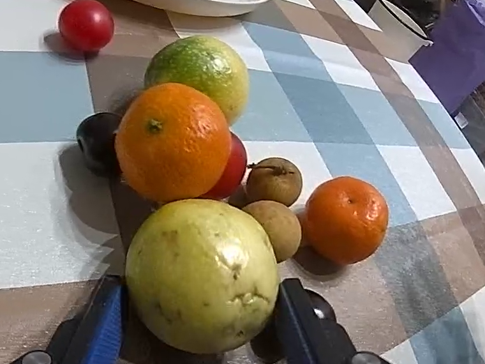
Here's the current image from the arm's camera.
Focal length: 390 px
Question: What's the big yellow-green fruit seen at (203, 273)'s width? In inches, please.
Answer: My estimate is 2 inches.

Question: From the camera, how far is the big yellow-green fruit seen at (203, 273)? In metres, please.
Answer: Looks like 0.10 metres.

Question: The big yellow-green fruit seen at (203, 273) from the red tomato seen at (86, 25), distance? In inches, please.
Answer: Close to 6 inches.

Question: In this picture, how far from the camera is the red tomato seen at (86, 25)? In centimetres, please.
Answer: Depth: 19 centimetres.

